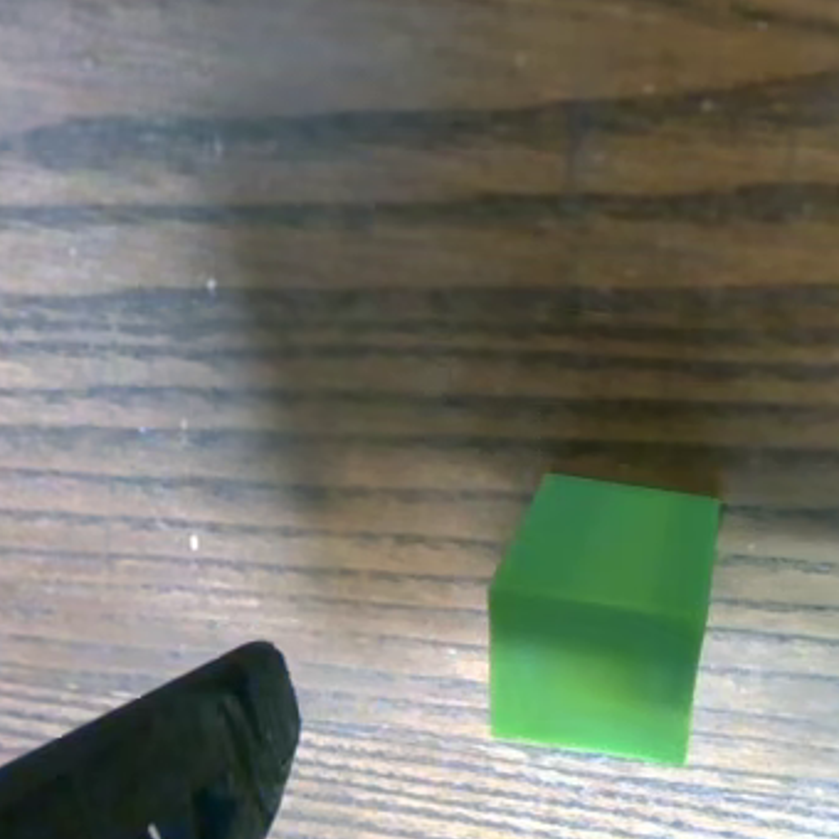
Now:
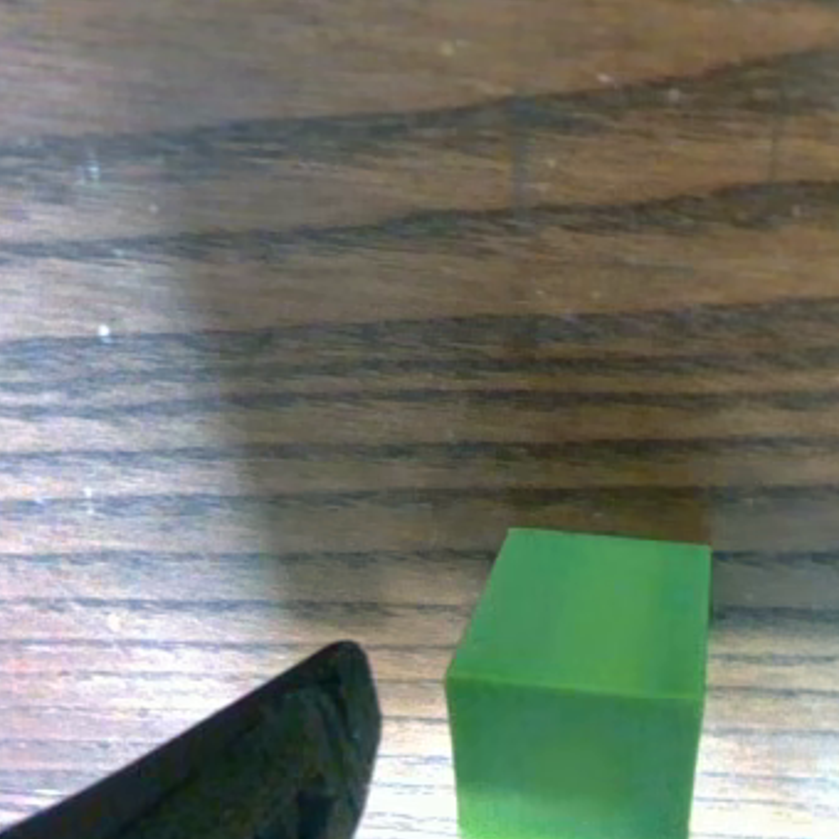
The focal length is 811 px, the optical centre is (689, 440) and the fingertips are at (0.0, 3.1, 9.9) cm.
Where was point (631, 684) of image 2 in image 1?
[645, 603]
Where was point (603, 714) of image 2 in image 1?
[620, 627]
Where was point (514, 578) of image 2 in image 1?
[546, 519]
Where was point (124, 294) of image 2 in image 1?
[231, 254]
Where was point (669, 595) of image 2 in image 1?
[681, 538]
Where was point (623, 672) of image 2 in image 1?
[638, 593]
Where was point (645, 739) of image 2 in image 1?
[654, 651]
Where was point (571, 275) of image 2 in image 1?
[610, 255]
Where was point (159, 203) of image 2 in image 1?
[268, 178]
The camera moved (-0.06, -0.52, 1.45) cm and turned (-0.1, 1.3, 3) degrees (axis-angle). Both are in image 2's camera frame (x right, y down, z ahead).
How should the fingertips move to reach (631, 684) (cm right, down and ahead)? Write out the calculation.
In image 1: (645, 603)
Lens distortion: small
With the camera's turn undone = (645, 603) rotated by (0.1, -1.3, -3) degrees = (635, 604)
Parallax in y = 604 - 684 = -80 px
Pixels from centre = 604 - 440 = 164 px
Depth = (focal length * move down - pixels from centre * move ahead) / parallax = (811 * (-0.52) - 164 * 1.45) / (-80) = (-421.72 - 237.8) / (-80) = -659.52 / (-80) = 8.2 cm
Right of the camera = (x - centre x) * depth / focal length = (631 - 689) * 8.2 / 811 = -0.6 cm
Down from the camera = (y - centre y) * depth / focal length = (684 - 440) * 8.2 / 811 = 2.5 cm
From the fingertips = (right, down, depth) - fingertips = (-0.6, 2.5, 8.2) - (0.0, 3.1, 9.9) = (-0.6, -0.6, -1.7) cm
Would closing now pinch that exact spot? maybe
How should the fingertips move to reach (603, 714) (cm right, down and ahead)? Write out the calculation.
In image 1: (620, 627)
Lens distortion: small
With the camera's turn undone = (620, 627) rotated by (0.1, -1.3, -3) degrees = (611, 630)
Parallax in y = 630 - 714 = -84 px
Pixels from centre = 630 - 440 = 190 px
Depth = (focal length * move down - pixels from centre * move ahead) / parallax = (811 * (-0.52) - 190 * 1.45) / (-84) = (-421.72 - 275.5) / (-84) = -697.22 / (-84) = 8.3 cm
Right of the camera = (x - centre x) * depth / focal length = (603 - 689) * 8.3 / 811 = -0.9 cm
Down from the camera = (y - centre y) * depth / focal length = (714 - 440) * 8.3 / 811 = 2.8 cm
From the fingertips = (right, down, depth) - fingertips = (-0.9, 2.8, 8.3) - (0.0, 3.1, 9.9) = (-0.9, -0.3, -1.6) cm
Would closing now pinch that exact spot? yes
